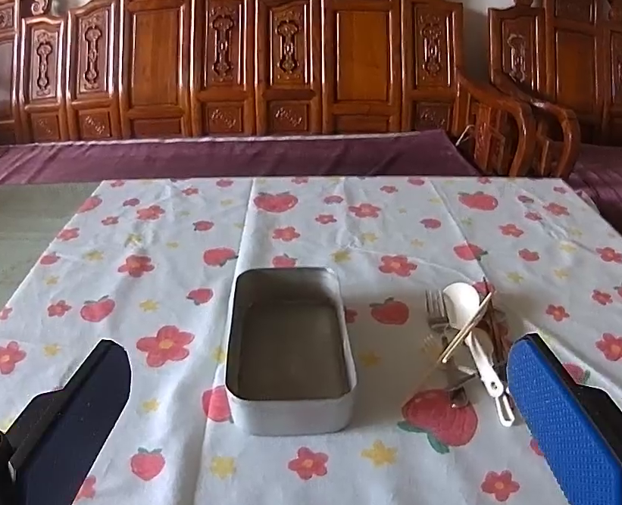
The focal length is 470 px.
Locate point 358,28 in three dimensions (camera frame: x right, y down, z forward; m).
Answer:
(0.156, -0.731, 1.395)

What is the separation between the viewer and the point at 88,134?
1502 mm

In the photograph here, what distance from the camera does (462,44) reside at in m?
1.406

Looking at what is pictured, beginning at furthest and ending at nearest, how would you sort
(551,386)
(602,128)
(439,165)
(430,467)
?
(602,128), (439,165), (430,467), (551,386)

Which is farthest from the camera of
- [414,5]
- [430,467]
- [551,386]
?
[414,5]

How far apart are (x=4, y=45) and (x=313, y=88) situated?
1.235 meters

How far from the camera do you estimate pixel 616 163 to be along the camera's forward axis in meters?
1.271

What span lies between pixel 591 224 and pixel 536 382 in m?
0.821

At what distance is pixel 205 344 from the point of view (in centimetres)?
52.9

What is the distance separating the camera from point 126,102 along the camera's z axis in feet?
4.829

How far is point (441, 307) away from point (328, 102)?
1059 mm

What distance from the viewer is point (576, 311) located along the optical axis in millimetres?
563

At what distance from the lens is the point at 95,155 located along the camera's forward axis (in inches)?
53.22

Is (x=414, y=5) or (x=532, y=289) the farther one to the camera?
(x=414, y=5)

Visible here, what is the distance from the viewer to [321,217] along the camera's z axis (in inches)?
30.98

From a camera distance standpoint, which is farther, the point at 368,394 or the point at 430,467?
the point at 368,394

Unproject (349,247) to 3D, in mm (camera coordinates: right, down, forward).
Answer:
(59, -8, 708)

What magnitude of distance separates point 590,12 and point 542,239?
1.231m

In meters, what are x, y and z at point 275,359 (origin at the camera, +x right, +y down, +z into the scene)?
(-0.040, 0.120, 0.511)

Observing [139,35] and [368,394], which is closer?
[368,394]

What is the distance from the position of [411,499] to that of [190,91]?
1.421 meters

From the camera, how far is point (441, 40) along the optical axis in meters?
1.401

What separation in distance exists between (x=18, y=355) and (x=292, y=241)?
43.4cm
